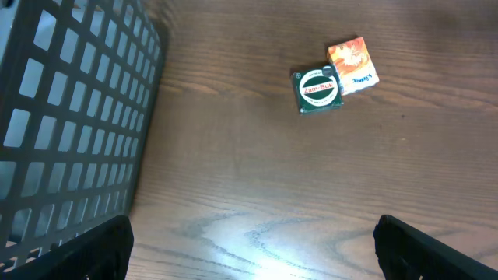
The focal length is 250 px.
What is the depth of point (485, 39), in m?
0.388
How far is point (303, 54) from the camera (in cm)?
40.5
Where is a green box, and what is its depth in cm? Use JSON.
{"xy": [315, 82], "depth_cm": 37.3}
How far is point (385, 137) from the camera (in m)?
0.380
